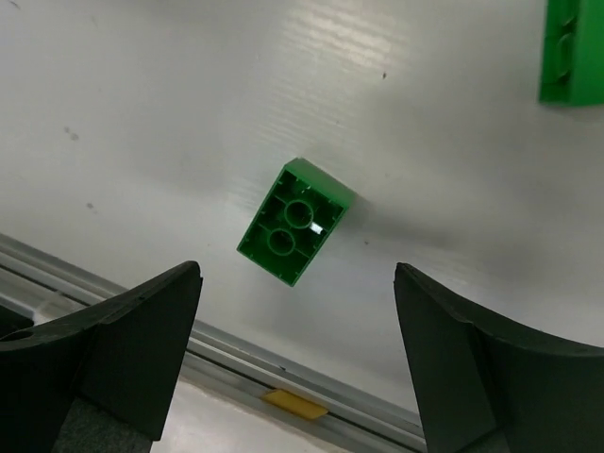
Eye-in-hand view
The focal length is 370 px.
**Rotate the picture so its right edge becomes the top. Is the dark green lego at (573, 46) now below or above the green brick at (305, 205)?**
Above.

**Which way, left or right in the camera's view, would the green brick at (305, 205) move if kicked on the side turned toward the dark green lego at (573, 46)?**
Left.

